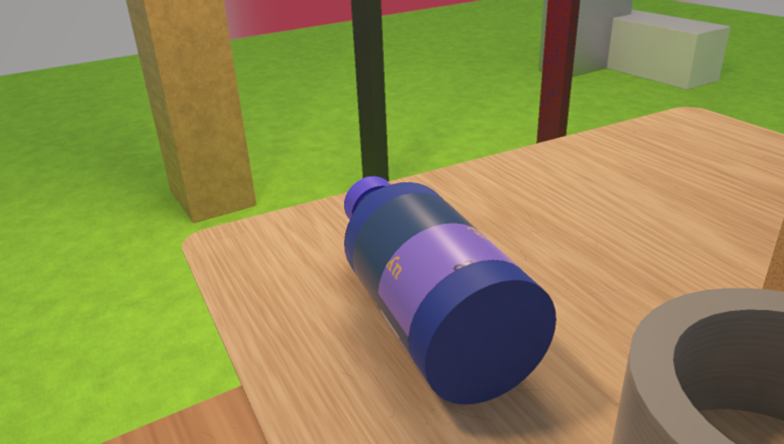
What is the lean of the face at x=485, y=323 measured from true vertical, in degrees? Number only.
0
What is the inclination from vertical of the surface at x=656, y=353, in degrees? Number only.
90
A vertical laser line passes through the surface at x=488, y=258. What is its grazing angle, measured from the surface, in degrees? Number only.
77
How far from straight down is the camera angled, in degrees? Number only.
61
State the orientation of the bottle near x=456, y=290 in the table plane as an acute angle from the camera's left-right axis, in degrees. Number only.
68
